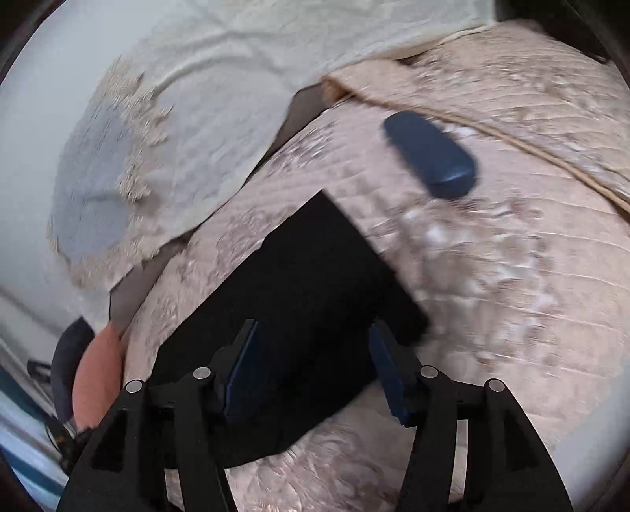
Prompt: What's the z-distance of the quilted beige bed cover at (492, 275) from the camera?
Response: 122 millimetres

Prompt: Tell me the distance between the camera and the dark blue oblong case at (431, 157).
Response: 170 millimetres

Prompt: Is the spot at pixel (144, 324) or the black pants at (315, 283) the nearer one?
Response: The black pants at (315, 283)

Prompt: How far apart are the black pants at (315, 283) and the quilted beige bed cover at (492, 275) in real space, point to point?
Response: 140 millimetres

